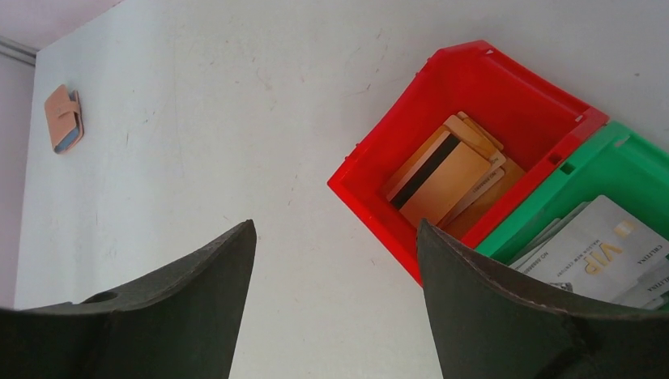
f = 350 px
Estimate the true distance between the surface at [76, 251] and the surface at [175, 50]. About 37.3 cm
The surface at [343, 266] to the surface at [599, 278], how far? About 21.8 cm
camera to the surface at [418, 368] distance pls About 31.7 cm
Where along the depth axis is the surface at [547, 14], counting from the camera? About 30.9 cm
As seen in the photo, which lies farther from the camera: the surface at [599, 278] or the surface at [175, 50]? The surface at [175, 50]
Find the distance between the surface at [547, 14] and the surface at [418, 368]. About 34.2 cm
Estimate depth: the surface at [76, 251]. About 58.5 cm
